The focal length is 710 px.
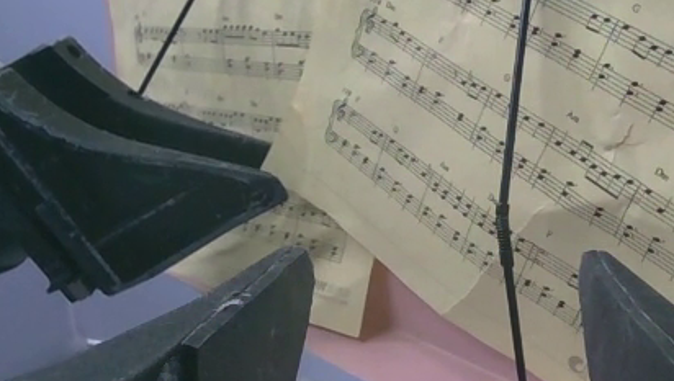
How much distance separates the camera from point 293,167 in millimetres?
341

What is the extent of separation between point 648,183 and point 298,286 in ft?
0.408

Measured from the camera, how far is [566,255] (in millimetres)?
238

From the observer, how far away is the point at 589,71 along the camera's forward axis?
22.0 centimetres

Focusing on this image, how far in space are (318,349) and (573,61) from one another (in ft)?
0.575

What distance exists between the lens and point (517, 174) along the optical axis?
9.68 inches

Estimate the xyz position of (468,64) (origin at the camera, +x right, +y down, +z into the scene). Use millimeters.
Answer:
(48, -46, 256)

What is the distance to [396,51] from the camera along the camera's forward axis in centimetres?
28.2

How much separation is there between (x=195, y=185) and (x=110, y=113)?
0.191 feet

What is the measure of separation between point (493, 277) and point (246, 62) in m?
0.168

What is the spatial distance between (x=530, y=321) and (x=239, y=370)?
0.565 feet

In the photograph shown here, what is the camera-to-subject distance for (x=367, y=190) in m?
0.307

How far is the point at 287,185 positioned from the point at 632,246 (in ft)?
0.574

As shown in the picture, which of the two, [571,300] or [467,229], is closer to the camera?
[571,300]

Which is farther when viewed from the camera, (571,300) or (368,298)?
(368,298)

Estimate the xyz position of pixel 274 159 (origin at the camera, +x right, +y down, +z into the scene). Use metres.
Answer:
(-0.029, -0.015, 0.351)

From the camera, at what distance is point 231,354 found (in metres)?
0.106

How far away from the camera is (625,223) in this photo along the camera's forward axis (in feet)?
0.714

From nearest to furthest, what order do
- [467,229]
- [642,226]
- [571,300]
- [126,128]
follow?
[642,226] < [571,300] < [467,229] < [126,128]

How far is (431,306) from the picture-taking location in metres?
0.305

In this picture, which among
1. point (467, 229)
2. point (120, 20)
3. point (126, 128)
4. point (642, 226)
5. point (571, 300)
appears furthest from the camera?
point (120, 20)

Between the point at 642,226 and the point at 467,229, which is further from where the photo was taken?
the point at 467,229

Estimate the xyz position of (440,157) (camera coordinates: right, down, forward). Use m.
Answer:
(0.040, -0.013, 0.272)
